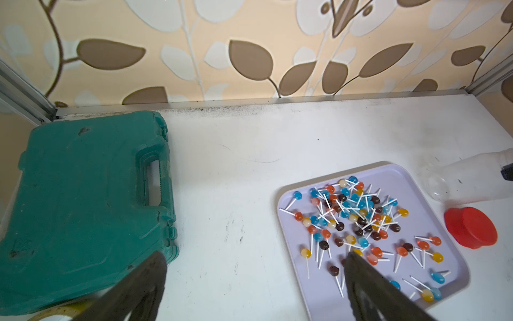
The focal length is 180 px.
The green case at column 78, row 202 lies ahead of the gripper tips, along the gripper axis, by 13.0 cm.
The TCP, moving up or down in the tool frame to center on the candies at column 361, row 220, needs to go 15.3 cm down.
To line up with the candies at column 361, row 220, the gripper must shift right.
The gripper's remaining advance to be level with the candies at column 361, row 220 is 18.5 cm.
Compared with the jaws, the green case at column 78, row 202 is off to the left.
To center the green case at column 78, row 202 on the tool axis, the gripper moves 24.1 cm to the left and 6.9 cm down.
